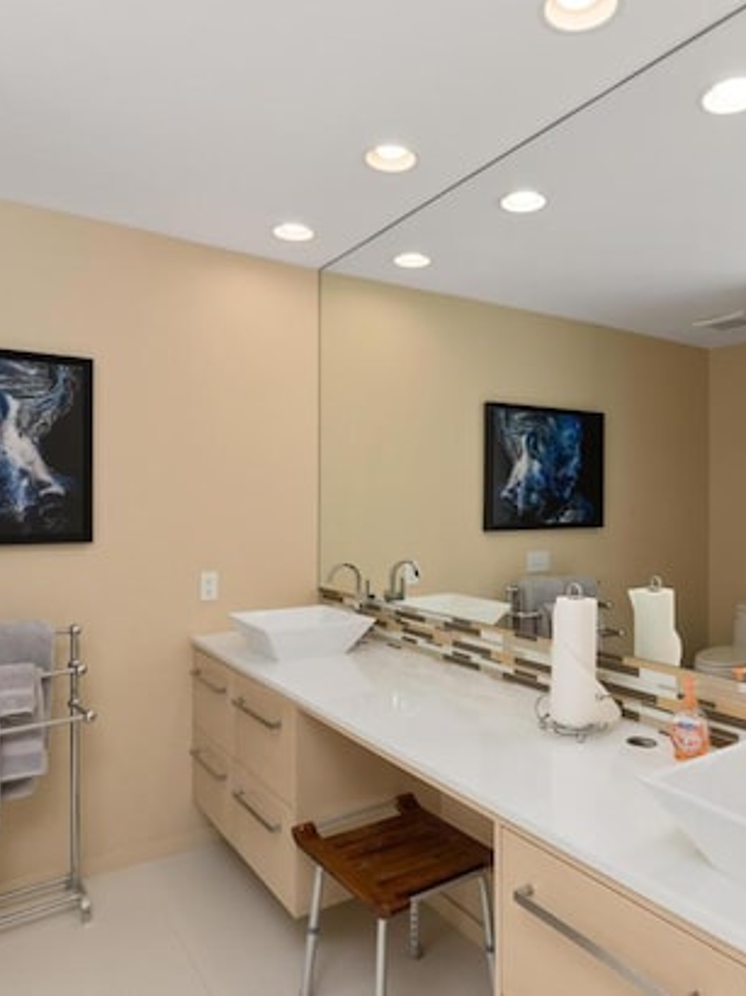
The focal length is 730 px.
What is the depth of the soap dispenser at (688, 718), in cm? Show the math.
Edge pixels: (681, 680), (706, 754)
True size ≈ 16.1 cm
Apparent size = √((706 − 681)² + (754 − 680)²) = 78 px
Depth = focal length × true size ÷ apparent size = 730 × 16.1 ÷ 78 = 150.7 cm
